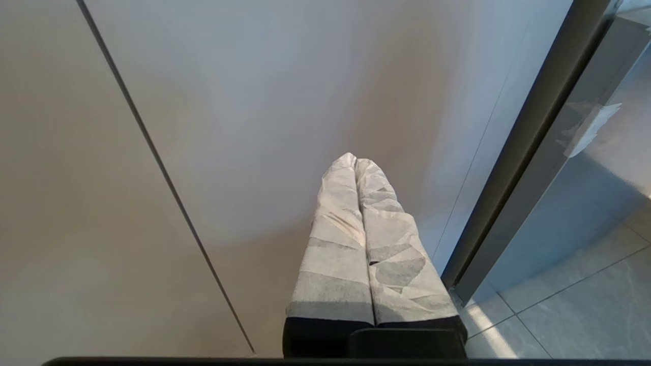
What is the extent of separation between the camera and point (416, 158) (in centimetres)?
49.4

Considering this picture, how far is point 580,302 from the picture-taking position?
3.126ft

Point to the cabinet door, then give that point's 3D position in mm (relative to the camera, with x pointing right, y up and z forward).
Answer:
(255,101), at (-67, 80, 321)

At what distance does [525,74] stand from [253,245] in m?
0.46

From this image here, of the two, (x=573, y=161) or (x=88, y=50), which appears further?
(x=573, y=161)

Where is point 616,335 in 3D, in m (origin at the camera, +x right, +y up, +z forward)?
(0.788, -0.410, 0.895)

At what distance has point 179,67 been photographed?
0.27 m

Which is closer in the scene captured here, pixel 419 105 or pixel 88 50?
pixel 88 50

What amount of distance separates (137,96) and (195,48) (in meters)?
0.06

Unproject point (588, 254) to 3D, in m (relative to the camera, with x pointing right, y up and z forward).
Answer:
(0.843, -0.226, 1.056)

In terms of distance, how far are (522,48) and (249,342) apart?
707 mm

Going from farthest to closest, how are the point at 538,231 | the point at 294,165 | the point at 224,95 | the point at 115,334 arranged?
1. the point at 538,231
2. the point at 115,334
3. the point at 294,165
4. the point at 224,95

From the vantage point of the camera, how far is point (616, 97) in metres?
0.45

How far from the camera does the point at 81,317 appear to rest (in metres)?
0.42

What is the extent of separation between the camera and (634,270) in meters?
1.02

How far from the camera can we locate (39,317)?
38.9cm

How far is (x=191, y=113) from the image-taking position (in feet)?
0.99

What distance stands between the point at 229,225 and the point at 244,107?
0.547ft
